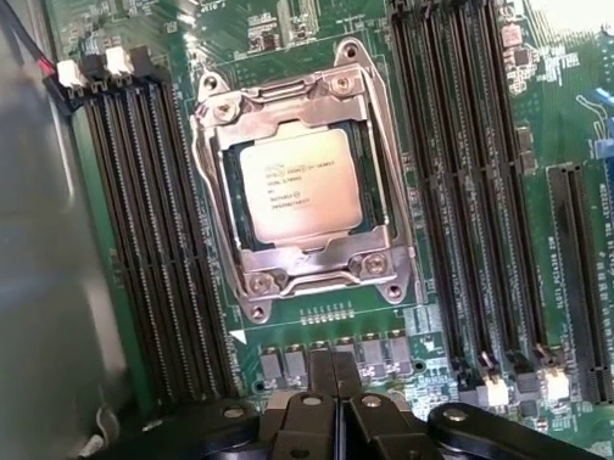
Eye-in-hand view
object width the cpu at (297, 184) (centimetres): 4.2
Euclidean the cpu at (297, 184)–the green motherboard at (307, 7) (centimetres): 6.8
